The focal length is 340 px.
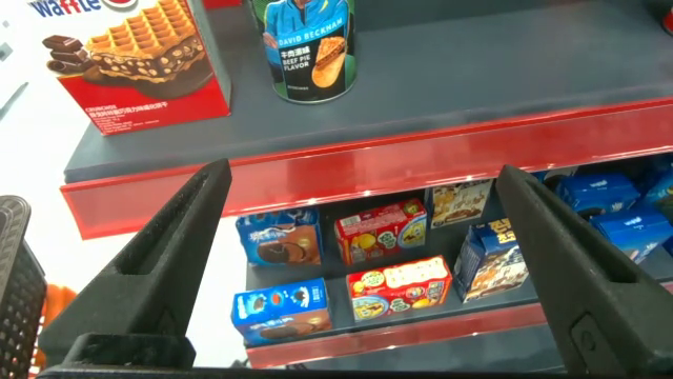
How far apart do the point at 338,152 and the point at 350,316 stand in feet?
1.266

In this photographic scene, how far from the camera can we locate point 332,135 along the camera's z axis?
0.224 meters

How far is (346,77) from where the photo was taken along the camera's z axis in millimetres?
240

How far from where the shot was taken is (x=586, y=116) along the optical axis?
22.1 cm

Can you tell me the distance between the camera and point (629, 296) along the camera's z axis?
7.3 cm

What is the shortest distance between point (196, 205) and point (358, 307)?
17.53 inches

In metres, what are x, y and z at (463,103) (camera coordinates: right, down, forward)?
(0.086, -0.061, 0.231)

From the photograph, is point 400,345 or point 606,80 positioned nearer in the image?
point 606,80

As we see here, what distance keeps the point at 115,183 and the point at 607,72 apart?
345 mm

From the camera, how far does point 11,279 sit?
23.9 centimetres

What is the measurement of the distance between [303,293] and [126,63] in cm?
36.3

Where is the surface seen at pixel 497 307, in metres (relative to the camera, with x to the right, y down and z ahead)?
(0.253, 0.178, 0.534)

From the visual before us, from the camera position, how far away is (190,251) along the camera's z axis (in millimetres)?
93

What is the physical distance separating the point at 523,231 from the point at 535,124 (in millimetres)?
143

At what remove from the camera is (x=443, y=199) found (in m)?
0.586

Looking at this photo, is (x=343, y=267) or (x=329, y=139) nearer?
(x=329, y=139)

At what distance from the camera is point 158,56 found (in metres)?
0.200

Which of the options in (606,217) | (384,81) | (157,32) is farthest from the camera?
(606,217)

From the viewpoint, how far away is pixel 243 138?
22.4 cm

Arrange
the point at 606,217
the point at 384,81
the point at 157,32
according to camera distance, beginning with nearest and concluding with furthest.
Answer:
the point at 157,32
the point at 384,81
the point at 606,217

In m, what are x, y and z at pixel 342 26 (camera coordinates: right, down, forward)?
(0.003, -0.102, 0.209)

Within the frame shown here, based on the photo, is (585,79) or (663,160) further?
(663,160)

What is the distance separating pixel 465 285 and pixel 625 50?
368 millimetres
